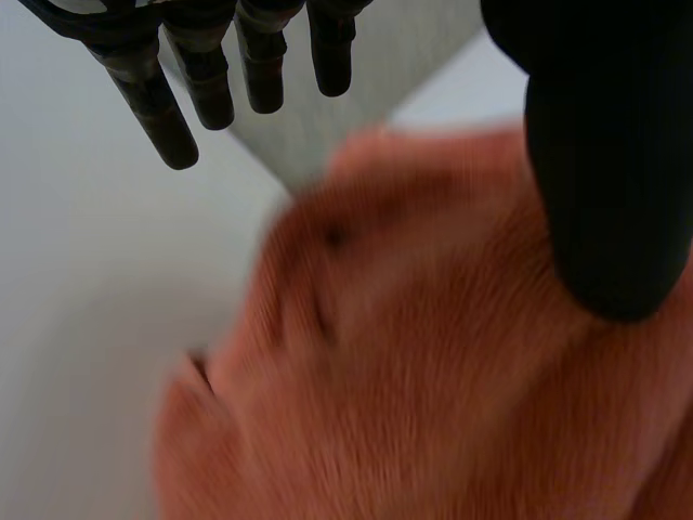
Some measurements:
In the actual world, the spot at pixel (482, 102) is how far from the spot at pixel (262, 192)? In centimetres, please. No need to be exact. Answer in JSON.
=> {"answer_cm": 26}
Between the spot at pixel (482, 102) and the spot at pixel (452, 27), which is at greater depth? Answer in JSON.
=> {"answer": "spot at pixel (452, 27)"}
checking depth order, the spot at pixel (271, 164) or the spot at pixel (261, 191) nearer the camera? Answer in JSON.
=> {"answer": "spot at pixel (261, 191)"}
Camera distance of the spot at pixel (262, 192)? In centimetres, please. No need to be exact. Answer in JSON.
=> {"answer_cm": 50}
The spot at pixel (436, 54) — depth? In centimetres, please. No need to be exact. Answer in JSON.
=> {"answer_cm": 54}
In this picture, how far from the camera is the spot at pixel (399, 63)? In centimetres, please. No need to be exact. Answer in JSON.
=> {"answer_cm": 54}
